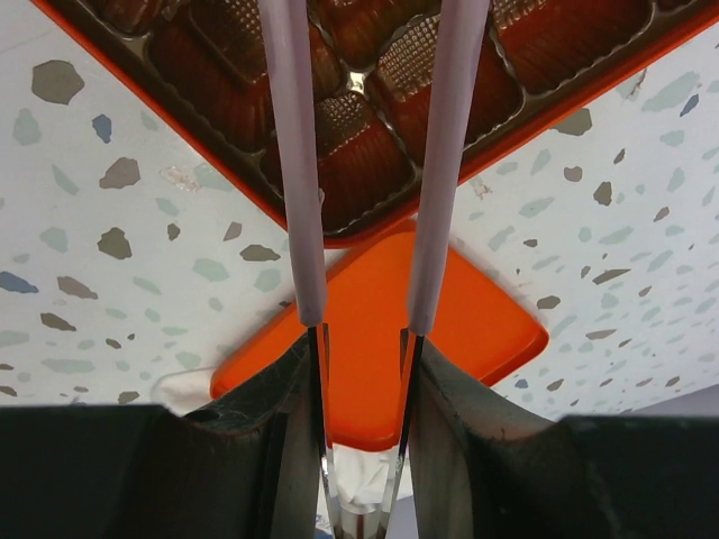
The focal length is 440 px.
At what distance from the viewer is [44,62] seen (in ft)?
0.512

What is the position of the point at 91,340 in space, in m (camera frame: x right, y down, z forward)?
(-0.162, 0.038, 0.256)

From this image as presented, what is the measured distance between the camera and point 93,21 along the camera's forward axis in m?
0.107

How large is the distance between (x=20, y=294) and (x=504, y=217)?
10.23 inches

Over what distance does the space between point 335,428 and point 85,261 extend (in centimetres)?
23.0

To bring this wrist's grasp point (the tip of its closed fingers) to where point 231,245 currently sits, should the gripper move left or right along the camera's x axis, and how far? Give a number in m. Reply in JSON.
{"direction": "left", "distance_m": 0.069}

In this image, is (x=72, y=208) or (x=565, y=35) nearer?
(x=565, y=35)

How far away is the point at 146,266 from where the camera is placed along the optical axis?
8.92 inches

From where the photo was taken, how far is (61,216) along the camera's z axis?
198 millimetres

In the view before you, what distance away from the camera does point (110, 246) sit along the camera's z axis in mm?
214

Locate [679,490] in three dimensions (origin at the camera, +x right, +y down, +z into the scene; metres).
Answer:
(0.021, 0.015, 0.030)

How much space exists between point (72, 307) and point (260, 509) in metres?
0.227

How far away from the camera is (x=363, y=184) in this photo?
17.4cm

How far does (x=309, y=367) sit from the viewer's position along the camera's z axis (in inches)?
3.97

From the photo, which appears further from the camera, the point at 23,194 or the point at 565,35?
the point at 23,194

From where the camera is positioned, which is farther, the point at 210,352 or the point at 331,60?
the point at 210,352

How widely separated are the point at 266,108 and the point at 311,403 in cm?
10.7

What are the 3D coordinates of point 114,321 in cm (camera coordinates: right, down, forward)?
(-14.5, 2.6, 24.9)

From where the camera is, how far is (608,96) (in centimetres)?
20.7

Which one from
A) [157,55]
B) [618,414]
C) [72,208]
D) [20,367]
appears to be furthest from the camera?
[20,367]

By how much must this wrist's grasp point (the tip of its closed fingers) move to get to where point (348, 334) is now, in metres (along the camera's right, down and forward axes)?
(-0.011, 0.020, 0.141)

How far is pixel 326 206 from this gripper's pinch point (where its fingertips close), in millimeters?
54

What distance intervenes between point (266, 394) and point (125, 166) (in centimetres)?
15.1

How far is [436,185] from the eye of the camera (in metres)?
0.079

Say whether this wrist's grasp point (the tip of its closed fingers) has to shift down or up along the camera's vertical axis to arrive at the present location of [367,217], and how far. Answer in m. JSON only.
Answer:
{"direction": "up", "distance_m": 0.040}

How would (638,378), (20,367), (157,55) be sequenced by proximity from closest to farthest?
(157,55), (20,367), (638,378)

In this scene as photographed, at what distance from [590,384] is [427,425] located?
15.60 inches
